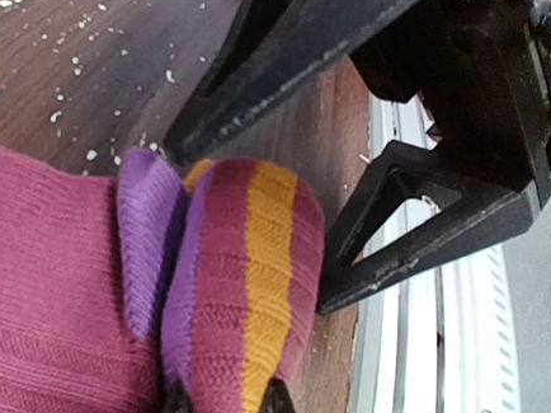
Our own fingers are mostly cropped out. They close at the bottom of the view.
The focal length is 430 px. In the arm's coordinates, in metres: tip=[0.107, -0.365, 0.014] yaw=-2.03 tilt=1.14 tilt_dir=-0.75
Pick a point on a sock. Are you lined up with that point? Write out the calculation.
Sock: at (241, 295)
Where the gripper would land if it went straight down: (227, 397)
Gap right in the image ≈ -0.008 m (as if seen from straight overhead; perspective puts the point's pixel right of the landing spot)
Gap up in the image ≈ 0.020 m
Image right, in the arm's axes = (cos(yaw), sin(yaw)) = (cos(-2.03), sin(-2.03)) = (-0.443, -0.896)
Image up, in the arm's axes = (-sin(yaw), cos(yaw)) = (0.896, -0.443)
Move = gap right · image right + gap up · image up = -0.008 · (-0.443, -0.896) + 0.020 · (0.896, -0.443) = (0.021, -0.002) m
Target = tip + move = (0.107, -0.365) + (0.021, -0.002) = (0.128, -0.367) m
Length of the move = √(0.021² + (-0.002)²) = 0.021 m
Lined up (within 0.02 m)? 0.021 ≥ 0.02, so no
